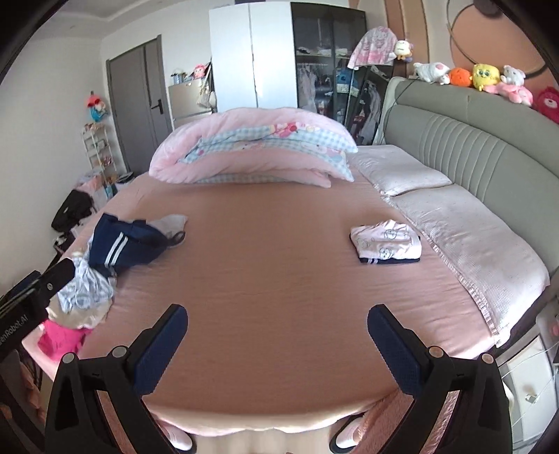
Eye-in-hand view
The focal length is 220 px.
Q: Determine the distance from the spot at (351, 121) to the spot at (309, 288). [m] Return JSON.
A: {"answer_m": 2.011}
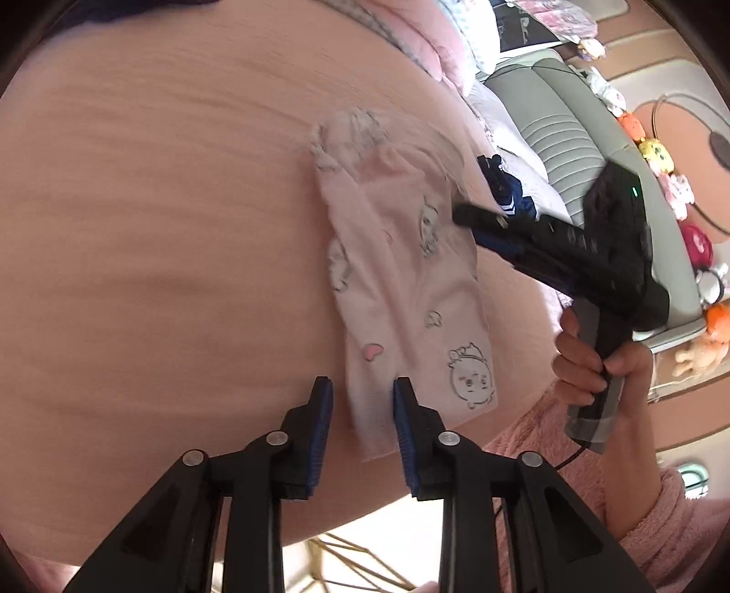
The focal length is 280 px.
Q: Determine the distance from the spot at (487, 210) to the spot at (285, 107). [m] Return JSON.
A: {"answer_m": 0.188}
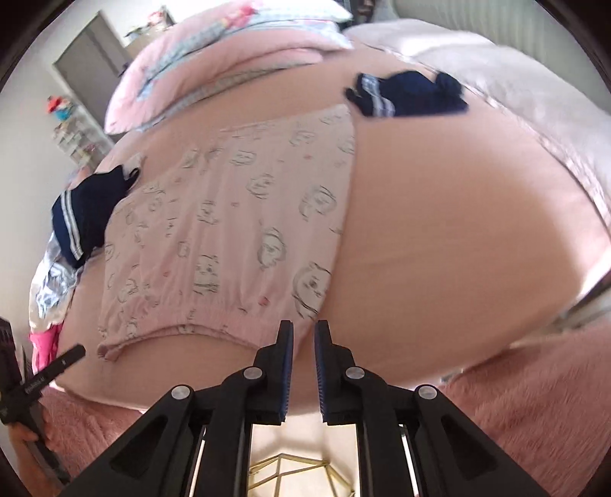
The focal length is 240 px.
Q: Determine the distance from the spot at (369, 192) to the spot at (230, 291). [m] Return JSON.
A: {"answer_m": 0.161}
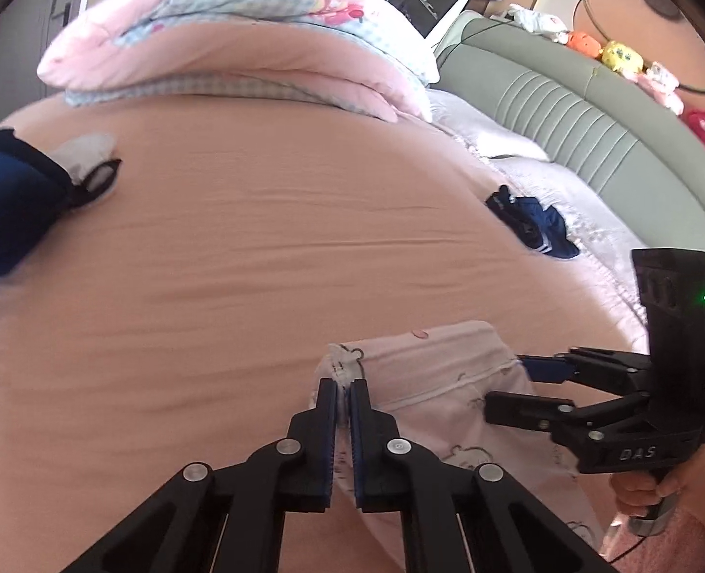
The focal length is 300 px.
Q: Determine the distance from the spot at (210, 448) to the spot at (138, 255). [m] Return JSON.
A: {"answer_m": 0.159}
